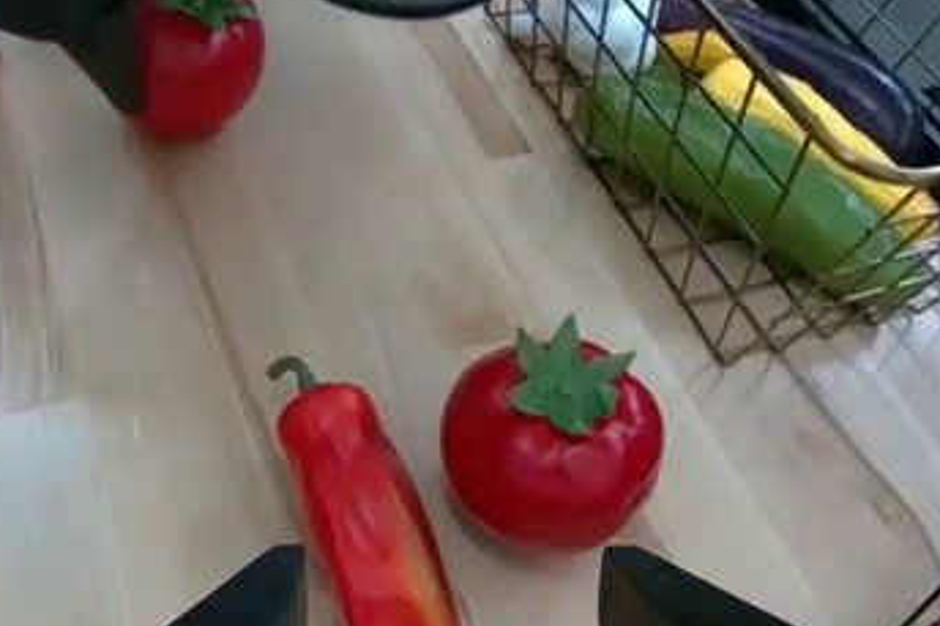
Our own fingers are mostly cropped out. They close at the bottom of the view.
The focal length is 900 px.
### Is the green cucumber at (829,233) located on the left relative to the gripper in this image?
no

### What about the tomato at (550,433), within 3 inches of the jaw tips?
no

### How far apart are the fingertips and the long red pepper at (375,539)?
about 6.1 inches

### Estimate how much forward motion is left before the fingertips draw level with the green cucumber at (829,233).
about 10.6 inches

### Looking through the gripper camera, what's the vertical distance between the gripper's aim line and the green cucumber at (829,233)?
0.3 inches up

